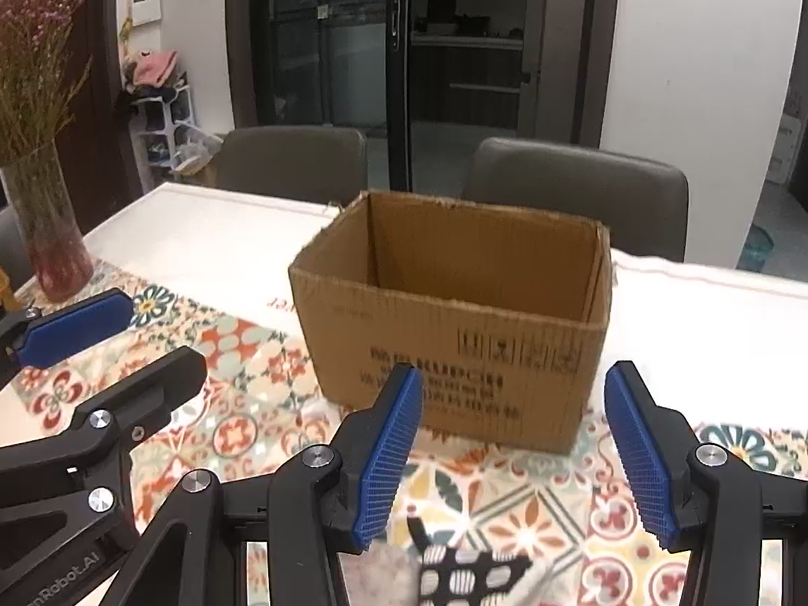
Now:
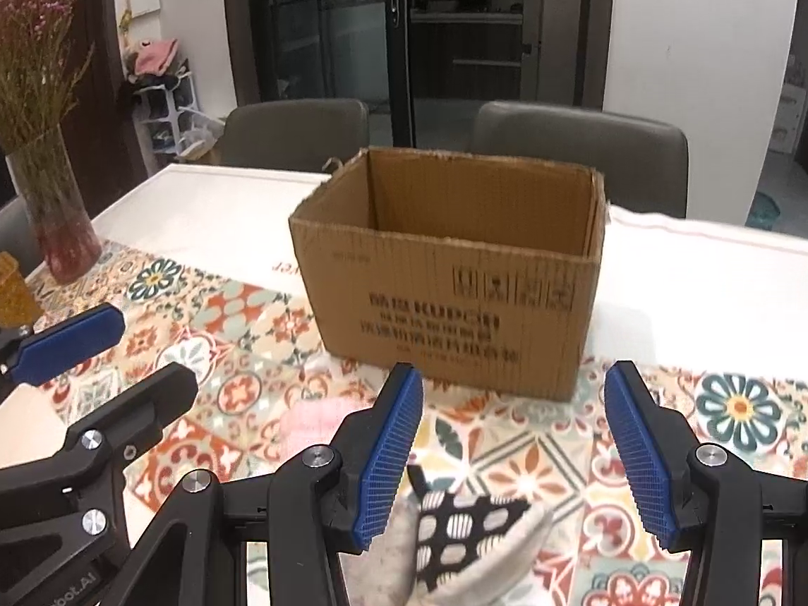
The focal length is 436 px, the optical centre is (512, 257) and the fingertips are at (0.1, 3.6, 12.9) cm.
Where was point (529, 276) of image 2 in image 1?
[535, 341]
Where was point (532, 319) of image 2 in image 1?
[536, 381]
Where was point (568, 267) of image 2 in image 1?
[575, 334]
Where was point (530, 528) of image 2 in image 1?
[532, 585]
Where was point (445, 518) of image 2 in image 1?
[448, 573]
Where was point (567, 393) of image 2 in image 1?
[566, 447]
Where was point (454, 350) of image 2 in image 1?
[455, 405]
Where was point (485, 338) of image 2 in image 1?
[487, 396]
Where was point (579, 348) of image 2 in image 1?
[581, 408]
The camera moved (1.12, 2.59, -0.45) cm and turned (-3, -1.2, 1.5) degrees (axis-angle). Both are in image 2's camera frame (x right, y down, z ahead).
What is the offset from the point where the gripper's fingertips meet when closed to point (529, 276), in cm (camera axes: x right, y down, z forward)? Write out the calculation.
Same point in image 1: (535, 341)
Lens distortion: small
Without the rotation = (535, 341) rotated by (3, 1.2, -1.5) degrees = (546, 317)
Disparity in y = 317 − 276 = 41 px
Pixels from centre = 317 − 257 = 60 px
Depth = (focal length × move down − pixels from centre × move ahead) / disparity = (436 × 2.59 − 60 × (-0.45)) / 41 = (1129.24 − (-27)) / 41 = 1156.24 / 41 = 28.2 cm
Right of the camera = (x − centre x) × depth / focal length = (529 − 512) × 28.2 / 436 = 1.1 cm
Down from the camera = (y − centre y) × depth / focal length = (276 − 257) × 28.2 / 436 = 1.2 cm
Offset = (right, down, depth) − fingertips = (1.1, 1.2, 28.2) − (0.1, 3.6, 12.9) = (1.0, -2.4, 15.3) cm
Between the fingers? no
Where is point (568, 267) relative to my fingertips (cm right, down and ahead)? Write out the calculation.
Same point in image 1: (575, 334)
Lens distortion: small
Without the rotation = (575, 334) rotated by (3, 1.2, -1.5) degrees = (586, 309)
Disparity in y = 309 − 267 = 42 px
Pixels from centre = 309 − 257 = 52 px
Depth = (focal length × move down − pixels from centre × move ahead) / disparity = (436 × 2.59 − 52 × (-0.45)) / 42 = (1129.24 − (-23.4)) / 42 = 1152.64 / 42 = 27.4 cm
Right of the camera = (x − centre x) × depth / focal length = (568 − 512) × 27.4 / 436 = 3.5 cm
Down from the camera = (y − centre y) × depth / focal length = (267 − 257) × 27.4 / 436 = 0.6 cm
Offset = (right, down, depth) − fingertips = (3.5, 0.6, 27.4) − (0.1, 3.6, 12.9) = (3.4, -3.0, 14.5) cm
Between the fingers? no
